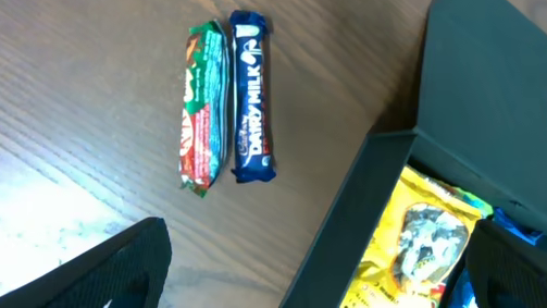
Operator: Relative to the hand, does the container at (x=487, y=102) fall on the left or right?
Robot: Right
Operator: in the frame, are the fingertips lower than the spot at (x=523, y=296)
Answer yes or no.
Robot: No
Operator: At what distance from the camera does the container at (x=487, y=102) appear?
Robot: Approximately 353 millimetres
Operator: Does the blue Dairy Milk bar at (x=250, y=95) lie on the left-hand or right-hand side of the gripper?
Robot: Left
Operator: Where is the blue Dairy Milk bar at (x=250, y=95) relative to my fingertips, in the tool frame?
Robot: 53 millimetres left, 43 millimetres down, 197 millimetres forward
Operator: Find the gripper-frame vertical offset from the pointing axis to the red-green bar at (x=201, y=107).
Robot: 45 millimetres down
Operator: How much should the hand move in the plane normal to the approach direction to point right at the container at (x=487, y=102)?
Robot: 173 millimetres right, 74 millimetres down
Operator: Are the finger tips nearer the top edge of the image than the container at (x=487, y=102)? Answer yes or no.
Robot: No
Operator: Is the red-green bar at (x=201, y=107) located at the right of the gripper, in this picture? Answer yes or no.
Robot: No
